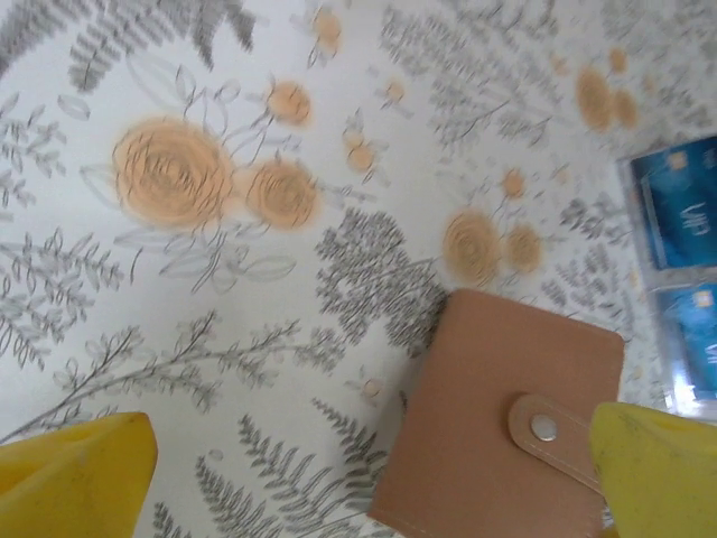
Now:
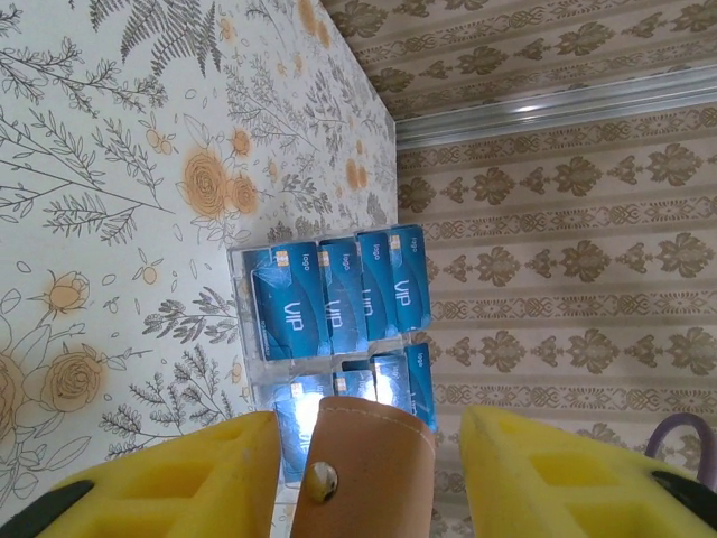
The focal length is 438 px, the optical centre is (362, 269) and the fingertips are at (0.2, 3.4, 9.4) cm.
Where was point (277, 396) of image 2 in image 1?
[678, 304]
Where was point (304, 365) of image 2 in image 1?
[709, 274]
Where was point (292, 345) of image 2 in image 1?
[693, 252]
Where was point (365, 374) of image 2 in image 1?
out of view
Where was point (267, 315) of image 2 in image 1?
[662, 222]
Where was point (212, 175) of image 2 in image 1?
[597, 92]
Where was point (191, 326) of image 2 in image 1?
[593, 225]
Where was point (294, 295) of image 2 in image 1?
[694, 197]
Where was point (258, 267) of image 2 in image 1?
[649, 173]
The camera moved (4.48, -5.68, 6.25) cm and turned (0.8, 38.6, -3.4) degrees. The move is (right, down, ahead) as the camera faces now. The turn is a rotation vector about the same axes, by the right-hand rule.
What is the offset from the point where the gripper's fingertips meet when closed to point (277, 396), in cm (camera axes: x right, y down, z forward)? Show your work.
Same point in image 1: (678, 304)
Lens distortion: small
Without the rotation = (678, 304) rotated by (-0.8, -38.6, 3.4) degrees = (339, 310)
Shift in y = 310 − 396 = -86 px
Pixels from centre = 310 − 269 = 41 px
Depth = (focal length × move down − pixels from centre × move ahead) ÷ shift = (438 × (-5.68) − 41 × 6.25) ÷ (-86) = (-2487.84 − 256.25) ÷ (-86) = -2744.09 ÷ (-86) = 31.9 cm
Right of the camera = (x − centre x) × depth ÷ focal length = (277 − 362) × 31.9 ÷ 438 = -6.2 cm
Down from the camera = (y − centre y) × depth ÷ focal length = (396 − 269) × 31.9 ÷ 438 = 9.2 cm
From the fingertips = (right, down, depth) − fingertips = (-6.2, 9.2, 31.9) − (0.2, 3.4, 9.4) = (-6.4, 5.8, 22.5) cm
Would closing now pinch that exact spot? no
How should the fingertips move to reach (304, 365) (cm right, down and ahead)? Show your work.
Same point in image 1: (709, 274)
Lens distortion: small
Without the rotation = (709, 274) rotated by (-0.8, -38.6, 3.4) degrees = (360, 287)
Shift in y = 287 − 365 = -78 px
Pixels from centre = 287 − 269 = 18 px
Depth = (focal length × move down − pixels from centre × move ahead) ÷ shift = (438 × (-5.68) − 18 × 6.25) ÷ (-78) = (-2487.84 − 112.5) ÷ (-78) = -2600.34 ÷ (-78) = 33.3 cm
Right of the camera = (x − centre x) × depth ÷ focal length = (304 − 362) × 33.3 ÷ 438 = -4.4 cm
Down from the camera = (y − centre y) × depth ÷ focal length = (365 − 269) × 33.3 ÷ 438 = 7.3 cm
From the fingertips = (right, down, depth) − fingertips = (-4.4, 7.3, 33.3) − (0.2, 3.4, 9.4) = (-4.6, 3.9, 23.9) cm
Would closing now pinch that exact spot? no
